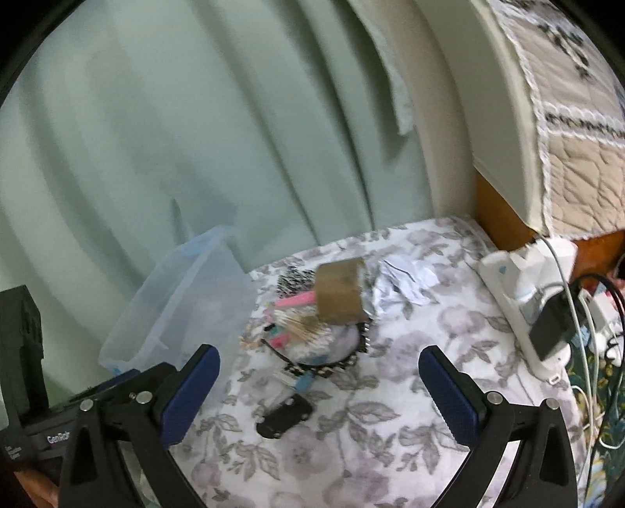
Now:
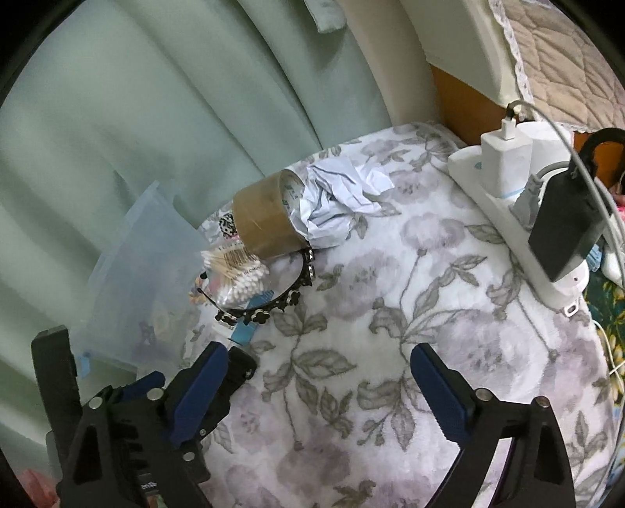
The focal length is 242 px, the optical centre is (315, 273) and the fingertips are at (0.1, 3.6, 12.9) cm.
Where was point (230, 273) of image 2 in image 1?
[305, 335]
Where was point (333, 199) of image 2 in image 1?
[397, 290]
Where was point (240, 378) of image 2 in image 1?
[296, 419]
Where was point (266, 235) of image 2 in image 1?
[338, 309]
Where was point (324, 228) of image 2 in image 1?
[387, 312]
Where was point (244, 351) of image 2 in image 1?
[303, 398]
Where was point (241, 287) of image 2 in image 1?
[314, 348]
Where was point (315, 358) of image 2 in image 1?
[366, 408]
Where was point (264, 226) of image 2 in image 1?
[338, 302]
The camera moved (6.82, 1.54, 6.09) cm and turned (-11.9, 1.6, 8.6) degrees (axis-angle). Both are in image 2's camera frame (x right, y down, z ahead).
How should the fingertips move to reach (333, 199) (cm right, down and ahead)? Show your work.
Match in image 1: (397, 290)
Lens distortion: too large to triangulate
Estimated depth: about 20.2 cm
Right of the camera: about 1.5 cm
Down from the camera: about -6.5 cm
Offset = (right, down, depth) - fingertips = (1.5, -6.5, 20.2) - (0.1, 3.6, 12.9) = (1.4, -10.1, 7.3) cm
If I closed now, would that point be between the fingertips? no
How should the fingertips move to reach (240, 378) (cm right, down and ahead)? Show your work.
Match in image 1: (296, 419)
Lens distortion: too large to triangulate
Estimated depth: about 21.5 cm
Right of the camera: about -7.4 cm
Down from the camera: about 10.3 cm
Offset = (right, down, depth) - fingertips = (-7.4, 10.3, 21.5) - (0.1, 3.6, 12.9) = (-7.5, 6.7, 8.6) cm
If I closed now, would that point be between the fingertips? no
